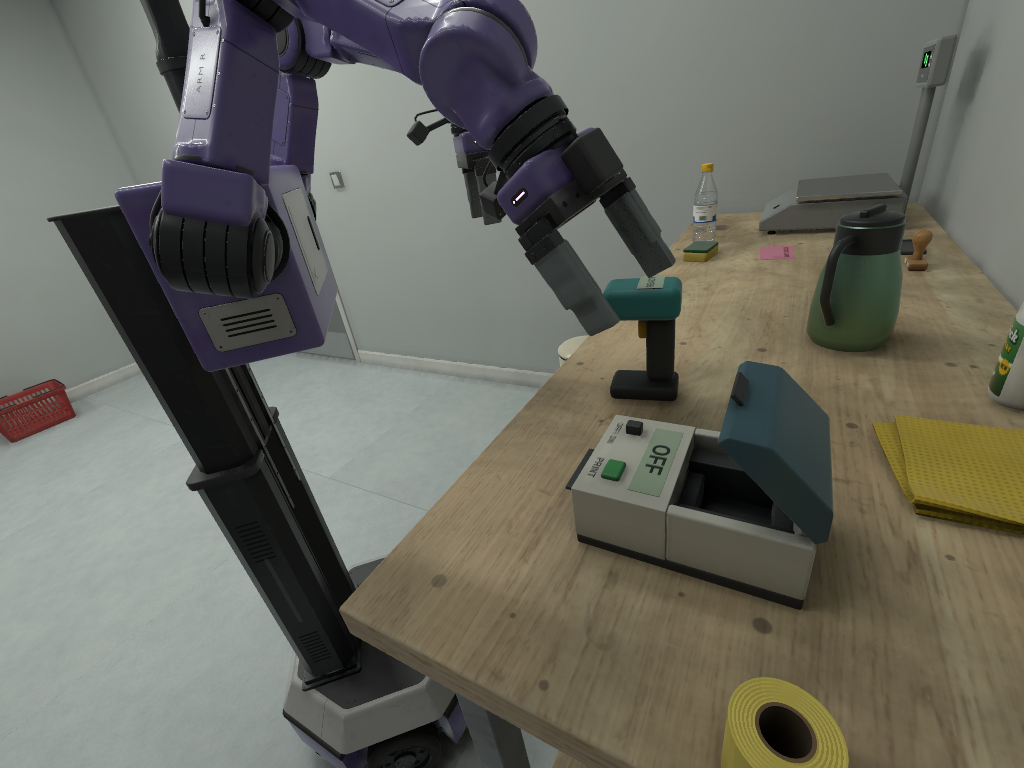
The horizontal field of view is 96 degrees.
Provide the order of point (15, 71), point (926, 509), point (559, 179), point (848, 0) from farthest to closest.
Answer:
1. point (15, 71)
2. point (848, 0)
3. point (926, 509)
4. point (559, 179)

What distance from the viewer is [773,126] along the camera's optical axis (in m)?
1.562

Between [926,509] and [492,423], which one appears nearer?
[926,509]

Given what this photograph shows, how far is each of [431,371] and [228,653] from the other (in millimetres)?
1848

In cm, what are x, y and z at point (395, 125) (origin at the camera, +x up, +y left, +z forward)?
(127.6, 57.5, 227.0)

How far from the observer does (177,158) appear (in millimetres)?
472

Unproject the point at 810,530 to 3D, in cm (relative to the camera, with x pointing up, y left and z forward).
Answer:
(-10.4, -21.1, 32.6)

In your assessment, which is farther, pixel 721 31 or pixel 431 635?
pixel 721 31

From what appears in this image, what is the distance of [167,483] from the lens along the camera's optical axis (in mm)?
2295

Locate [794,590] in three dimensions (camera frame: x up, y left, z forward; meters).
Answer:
(-0.159, -0.218, 0.354)

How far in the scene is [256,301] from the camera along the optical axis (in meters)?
0.622

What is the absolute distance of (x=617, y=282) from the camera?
0.625 m

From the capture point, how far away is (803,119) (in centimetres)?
151.6

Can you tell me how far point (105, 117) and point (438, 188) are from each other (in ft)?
9.984

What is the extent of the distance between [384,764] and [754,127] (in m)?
2.137

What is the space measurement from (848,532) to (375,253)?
2.741 meters

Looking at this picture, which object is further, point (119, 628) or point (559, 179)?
point (119, 628)

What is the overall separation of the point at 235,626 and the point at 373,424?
1174 mm

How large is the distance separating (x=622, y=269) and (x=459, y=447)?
1115 mm

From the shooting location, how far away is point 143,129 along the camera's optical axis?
3278 millimetres

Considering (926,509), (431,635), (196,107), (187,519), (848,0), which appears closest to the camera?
(431,635)

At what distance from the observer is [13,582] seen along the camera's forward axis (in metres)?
1.828

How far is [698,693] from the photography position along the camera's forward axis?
322mm
